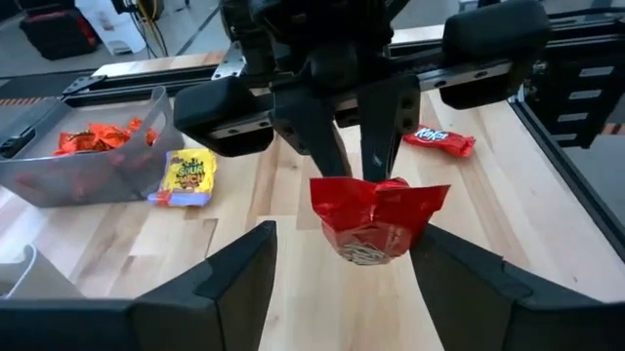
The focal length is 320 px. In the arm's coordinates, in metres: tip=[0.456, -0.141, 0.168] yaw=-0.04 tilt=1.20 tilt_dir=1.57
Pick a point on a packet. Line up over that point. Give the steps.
Packet: pixel (376, 219)
Going straight down, the gripper lands at: (344, 233)
Gap right in the image: about 0.009 m
Gap up in the image: about -0.009 m, ignoring height (the point only appears above the landing spot because of the viewpoint)
Image right, in the arm's axes = (cos(yaw), sin(yaw)) = (cos(-0.04), sin(-0.04)) = (0.999, -0.040)
Image up, in the arm's axes = (-sin(yaw), cos(yaw)) = (0.040, 0.999)
Move = gap right * image right + gap up * image up = 0.009 * (0.999, -0.040) + (-0.009) * (0.040, 0.999) = (0.009, -0.009) m
Target = tip + move = (0.456, -0.141) + (0.009, -0.009) = (0.465, -0.150) m
Distance to move = sqrt(0.009^2 + (-0.009)^2) = 0.013 m
Already lined up (within 0.02 m)? 0.013 < 0.02, so yes
